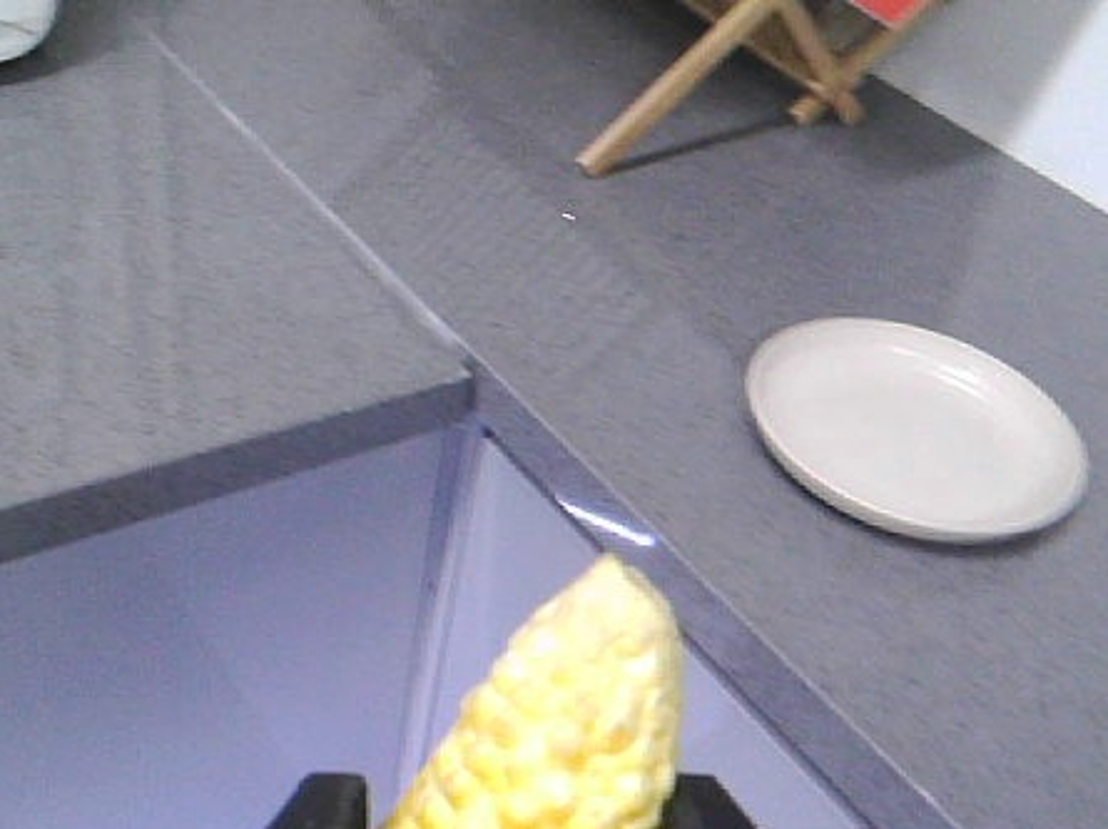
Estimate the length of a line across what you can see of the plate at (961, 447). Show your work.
True span ≈ 20.3 cm
Edge pixels: (748, 376), (1083, 488)
Span in pixels = sqrt((1083 - 748)^2 + (488 - 376)^2) = 353 px
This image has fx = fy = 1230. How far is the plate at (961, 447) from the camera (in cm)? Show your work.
Distance = focal length * true span / span in pixels = 1230 * 20.3 / 353 = 70.7 cm
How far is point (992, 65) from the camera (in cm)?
107.5
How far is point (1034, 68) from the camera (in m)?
1.044
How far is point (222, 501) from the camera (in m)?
0.713
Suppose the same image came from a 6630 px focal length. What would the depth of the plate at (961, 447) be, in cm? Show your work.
Distance = focal length * true span / span in pixels = 6630 * 20.3 / 353 = 381.3 cm
